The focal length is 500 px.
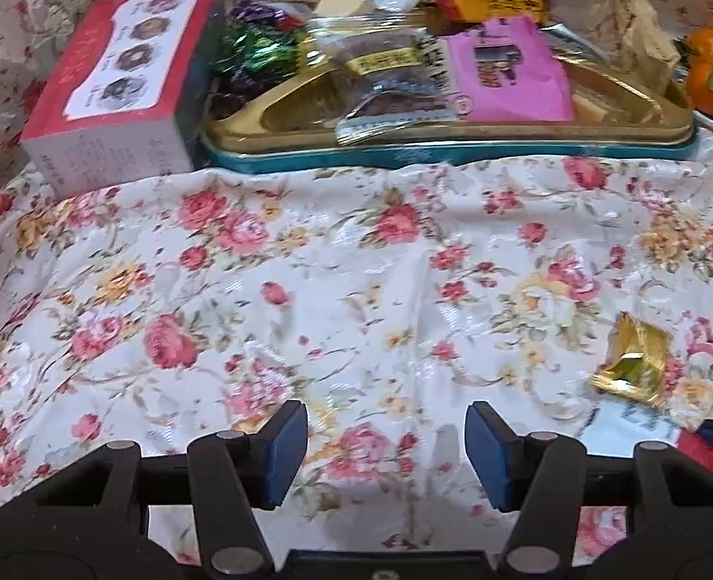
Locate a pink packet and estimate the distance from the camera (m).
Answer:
(507,69), 0.249 m

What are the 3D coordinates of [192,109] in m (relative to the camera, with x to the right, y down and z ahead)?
(-0.089, -0.097, 0.248)

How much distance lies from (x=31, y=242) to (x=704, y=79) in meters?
0.452

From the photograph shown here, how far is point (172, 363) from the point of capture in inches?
8.28

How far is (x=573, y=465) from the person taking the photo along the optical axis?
3.31 inches

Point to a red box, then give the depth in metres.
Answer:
(120,85), 0.236 metres

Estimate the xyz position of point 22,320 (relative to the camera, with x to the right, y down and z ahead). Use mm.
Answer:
(-185, 16, 232)

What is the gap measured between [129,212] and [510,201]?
20.4 centimetres

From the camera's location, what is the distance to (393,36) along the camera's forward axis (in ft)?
0.802

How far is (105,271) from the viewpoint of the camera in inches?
9.56

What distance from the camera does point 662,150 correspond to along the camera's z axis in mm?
242

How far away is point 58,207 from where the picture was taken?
10.18 inches

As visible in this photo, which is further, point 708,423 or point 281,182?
point 281,182

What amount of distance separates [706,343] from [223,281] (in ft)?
0.774

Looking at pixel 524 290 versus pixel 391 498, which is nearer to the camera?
pixel 391 498

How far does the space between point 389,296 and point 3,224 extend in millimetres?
255

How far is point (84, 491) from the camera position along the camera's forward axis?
0.256ft

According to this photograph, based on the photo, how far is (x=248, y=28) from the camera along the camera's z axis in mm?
272

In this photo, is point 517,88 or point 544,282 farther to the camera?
point 517,88
